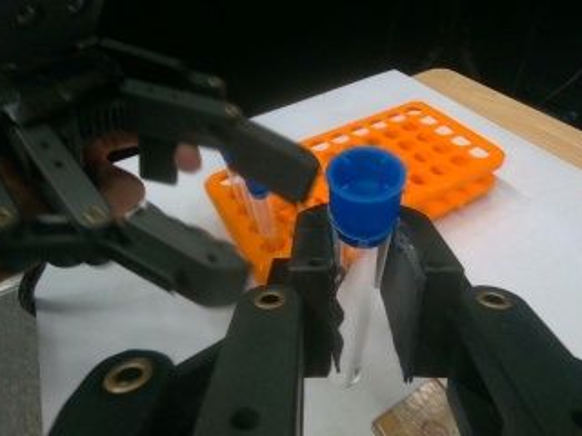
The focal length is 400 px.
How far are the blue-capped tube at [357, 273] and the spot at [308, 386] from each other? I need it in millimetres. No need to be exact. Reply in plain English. Straight-line distance, the blue-capped tube at [357, 273] to the spot at [308, 386]: 202 millimetres.
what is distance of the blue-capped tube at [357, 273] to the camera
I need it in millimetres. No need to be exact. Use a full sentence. The depth of the blue-capped tube at [357, 273] is 80 millimetres.
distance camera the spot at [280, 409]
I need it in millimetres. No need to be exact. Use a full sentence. The spot at [280, 409] sits 43 millimetres from the camera.
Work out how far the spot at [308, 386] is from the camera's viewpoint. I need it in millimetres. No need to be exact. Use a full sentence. The depth at the spot at [308, 386] is 257 millimetres.
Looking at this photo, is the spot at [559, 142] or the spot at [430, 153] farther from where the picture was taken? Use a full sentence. Out of the spot at [559, 142] and the spot at [430, 153], the one further from the camera is the spot at [559, 142].
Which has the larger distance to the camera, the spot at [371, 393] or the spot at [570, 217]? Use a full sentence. Of the spot at [371, 393] and the spot at [570, 217], the one sitting further away is the spot at [570, 217].
